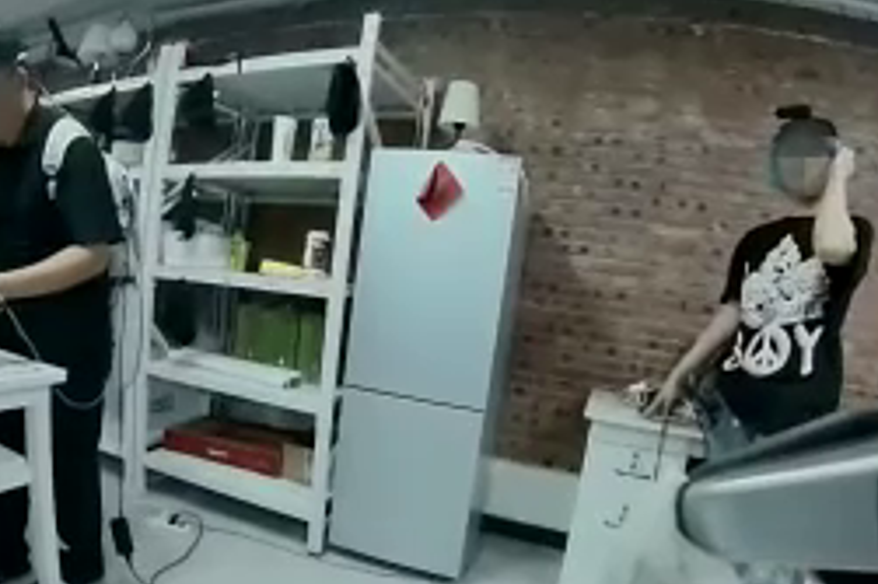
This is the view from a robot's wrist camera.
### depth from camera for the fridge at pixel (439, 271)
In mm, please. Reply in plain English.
Looking through the camera, the fridge at pixel (439, 271) is about 1726 millimeters away.

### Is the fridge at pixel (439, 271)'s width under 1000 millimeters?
Yes.

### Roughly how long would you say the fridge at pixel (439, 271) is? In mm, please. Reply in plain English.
Based on the photo, the length of the fridge at pixel (439, 271) is estimated at 1476 millimeters.

